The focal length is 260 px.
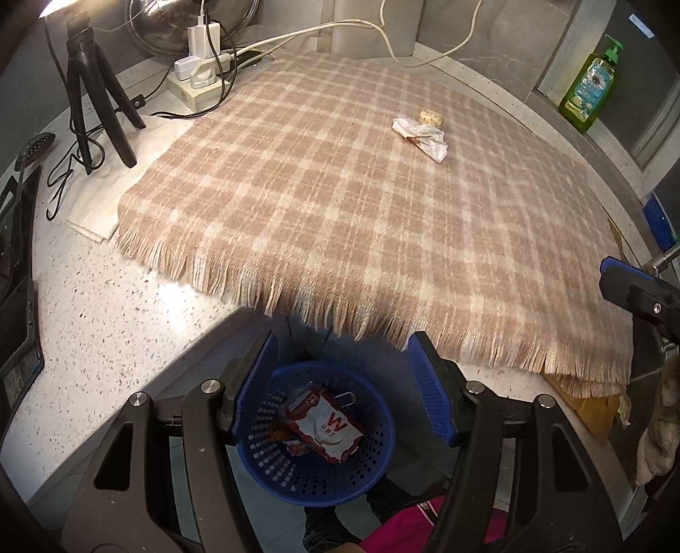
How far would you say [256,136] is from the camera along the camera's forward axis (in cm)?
23.3

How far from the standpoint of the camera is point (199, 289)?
164mm

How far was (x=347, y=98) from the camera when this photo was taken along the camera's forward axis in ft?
0.962

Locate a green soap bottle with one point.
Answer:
(593,85)

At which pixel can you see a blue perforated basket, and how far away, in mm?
(317,430), 444 mm

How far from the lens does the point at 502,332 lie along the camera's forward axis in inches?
6.17

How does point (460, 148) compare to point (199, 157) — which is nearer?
point (199, 157)

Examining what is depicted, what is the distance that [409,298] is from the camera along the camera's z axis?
0.170 m

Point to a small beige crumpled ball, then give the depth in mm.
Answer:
[432, 117], 273 mm

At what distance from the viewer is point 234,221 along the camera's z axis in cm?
17.9

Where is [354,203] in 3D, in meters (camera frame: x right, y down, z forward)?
(0.011, -0.054, 0.208)

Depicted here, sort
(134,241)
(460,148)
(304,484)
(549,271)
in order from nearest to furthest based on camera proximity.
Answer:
(134,241) < (549,271) < (460,148) < (304,484)

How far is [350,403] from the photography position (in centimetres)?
49.6

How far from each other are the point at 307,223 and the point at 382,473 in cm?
37.7

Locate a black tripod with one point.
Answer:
(98,102)

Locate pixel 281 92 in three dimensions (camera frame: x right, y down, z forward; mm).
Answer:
(-78, -231, 281)

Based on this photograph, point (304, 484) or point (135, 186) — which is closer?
point (135, 186)

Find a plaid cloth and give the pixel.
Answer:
[361, 204]

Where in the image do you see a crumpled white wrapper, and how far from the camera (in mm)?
(421, 137), 251 mm

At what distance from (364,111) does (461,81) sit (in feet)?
1.336

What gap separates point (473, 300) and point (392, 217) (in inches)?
3.59

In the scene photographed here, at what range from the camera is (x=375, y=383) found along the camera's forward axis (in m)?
0.440

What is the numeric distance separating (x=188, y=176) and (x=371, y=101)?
251mm
